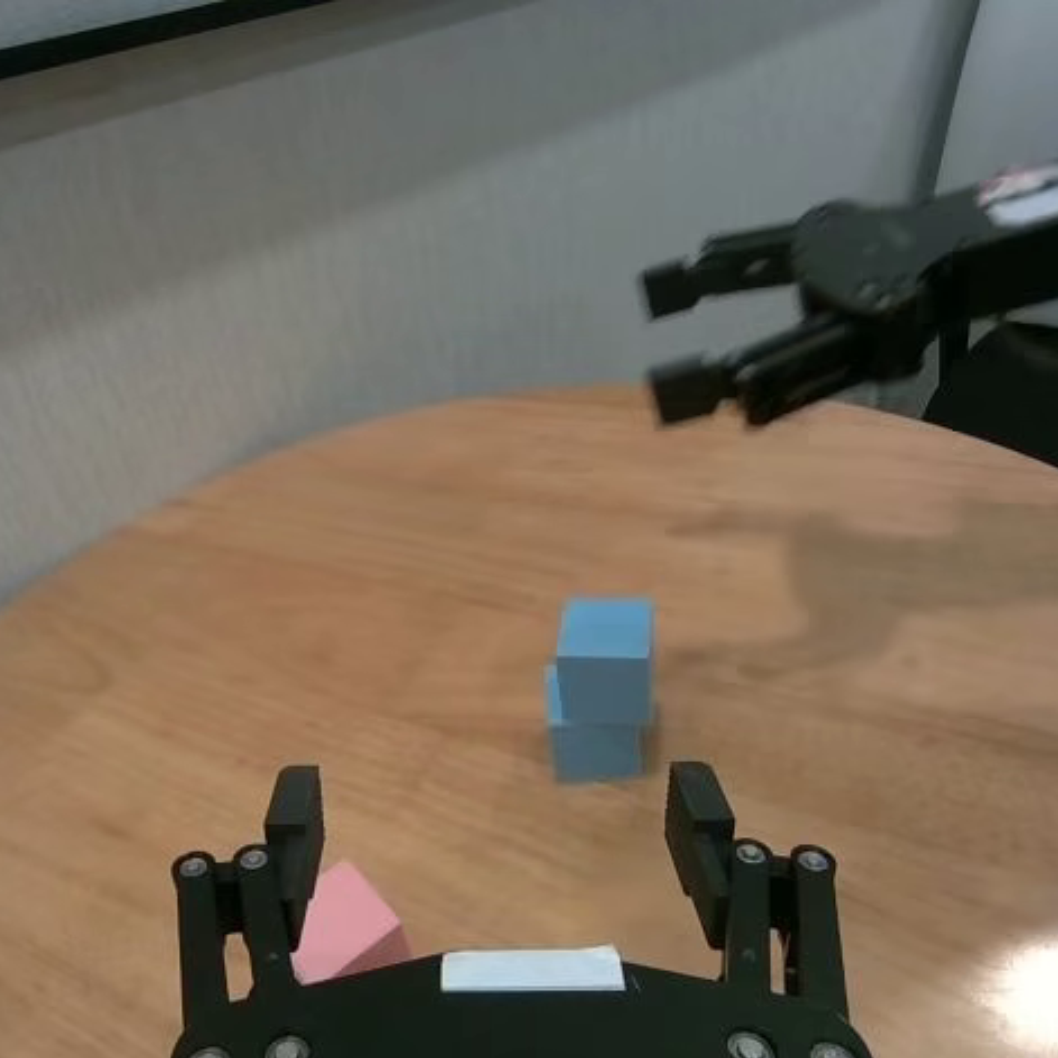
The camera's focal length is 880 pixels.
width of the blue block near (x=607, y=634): 3.0 cm.
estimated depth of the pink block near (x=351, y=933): 24.8 cm.
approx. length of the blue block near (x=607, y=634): 4.2 cm.
